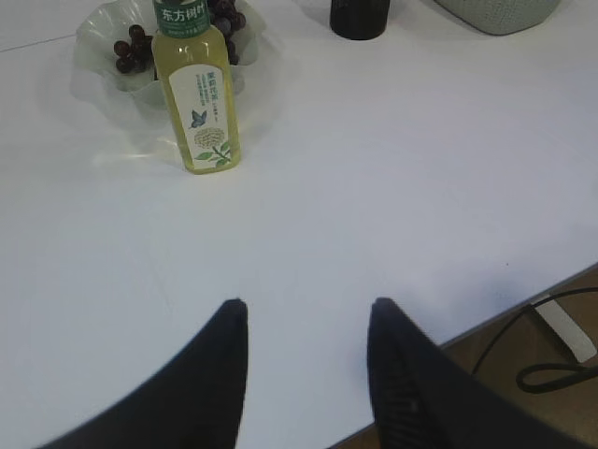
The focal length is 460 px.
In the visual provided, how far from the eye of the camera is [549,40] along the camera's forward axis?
63.7 centimetres

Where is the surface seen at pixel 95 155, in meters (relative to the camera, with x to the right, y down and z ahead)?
(-0.218, -0.057, 0.494)

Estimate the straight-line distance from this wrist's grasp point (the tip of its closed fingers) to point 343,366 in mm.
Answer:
255

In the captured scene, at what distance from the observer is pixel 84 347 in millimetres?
364

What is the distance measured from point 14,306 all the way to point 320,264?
0.851 feet

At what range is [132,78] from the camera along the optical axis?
573 mm

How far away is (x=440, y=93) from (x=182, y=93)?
0.322 m

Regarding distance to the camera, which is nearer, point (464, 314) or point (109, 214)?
point (464, 314)

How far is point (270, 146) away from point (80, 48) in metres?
0.247

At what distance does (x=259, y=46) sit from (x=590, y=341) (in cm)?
101.6

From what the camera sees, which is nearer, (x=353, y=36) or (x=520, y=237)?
(x=520, y=237)

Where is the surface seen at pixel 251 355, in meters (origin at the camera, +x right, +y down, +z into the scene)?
(-0.037, 0.115, 0.361)

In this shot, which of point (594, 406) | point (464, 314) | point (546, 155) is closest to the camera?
point (464, 314)

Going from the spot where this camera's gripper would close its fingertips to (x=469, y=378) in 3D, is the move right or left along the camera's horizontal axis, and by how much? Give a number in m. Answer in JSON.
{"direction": "right", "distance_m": 0.028}

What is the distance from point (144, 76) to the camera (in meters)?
0.579

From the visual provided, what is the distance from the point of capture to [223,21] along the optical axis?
52.3 centimetres

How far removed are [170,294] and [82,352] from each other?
0.254ft

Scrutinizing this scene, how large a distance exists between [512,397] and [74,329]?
39.56 inches

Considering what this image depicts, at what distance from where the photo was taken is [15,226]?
43.6cm

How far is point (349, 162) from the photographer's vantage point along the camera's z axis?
490 millimetres

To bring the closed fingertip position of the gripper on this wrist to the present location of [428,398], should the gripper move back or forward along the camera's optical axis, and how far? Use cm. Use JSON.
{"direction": "back", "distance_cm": 4.6}

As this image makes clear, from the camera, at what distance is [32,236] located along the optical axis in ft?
1.408

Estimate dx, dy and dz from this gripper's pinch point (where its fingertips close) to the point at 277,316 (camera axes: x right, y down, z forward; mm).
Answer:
(-20, 57, 261)

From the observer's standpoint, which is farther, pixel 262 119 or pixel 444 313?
pixel 262 119

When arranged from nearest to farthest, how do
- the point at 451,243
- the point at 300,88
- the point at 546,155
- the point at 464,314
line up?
the point at 464,314, the point at 451,243, the point at 546,155, the point at 300,88

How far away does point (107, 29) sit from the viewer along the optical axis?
0.569 metres

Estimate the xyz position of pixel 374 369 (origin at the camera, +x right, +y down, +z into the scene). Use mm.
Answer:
(18, 38, 110)
